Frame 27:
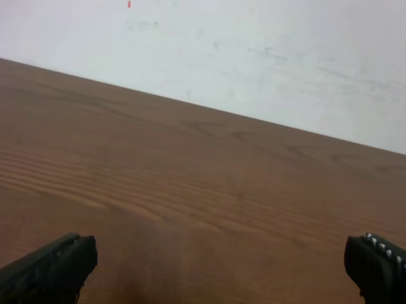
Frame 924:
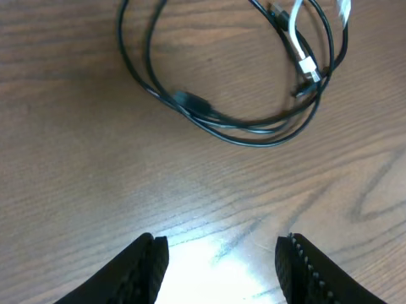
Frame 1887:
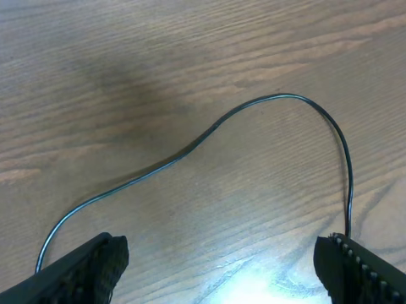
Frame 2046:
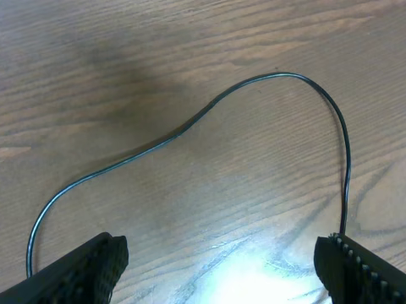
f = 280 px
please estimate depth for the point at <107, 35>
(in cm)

Approximately 32.9 centimetres

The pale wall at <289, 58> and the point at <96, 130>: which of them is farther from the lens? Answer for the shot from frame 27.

The pale wall at <289, 58>

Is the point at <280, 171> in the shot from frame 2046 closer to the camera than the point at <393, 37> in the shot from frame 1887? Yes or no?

Yes

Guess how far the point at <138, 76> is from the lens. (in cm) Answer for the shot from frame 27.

Approximately 59.7 centimetres

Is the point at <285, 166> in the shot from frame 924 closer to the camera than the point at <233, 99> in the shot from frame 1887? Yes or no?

Yes

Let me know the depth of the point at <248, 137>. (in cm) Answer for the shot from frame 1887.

Approximately 32.6 centimetres

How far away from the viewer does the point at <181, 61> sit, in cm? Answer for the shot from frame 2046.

Approximately 32.7 centimetres

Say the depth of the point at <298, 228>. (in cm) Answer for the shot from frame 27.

Approximately 35.1 centimetres

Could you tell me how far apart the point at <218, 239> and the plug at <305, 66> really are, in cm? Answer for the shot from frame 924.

Approximately 20.2 centimetres

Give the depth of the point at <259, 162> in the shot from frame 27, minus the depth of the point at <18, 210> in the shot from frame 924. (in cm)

23.2 centimetres

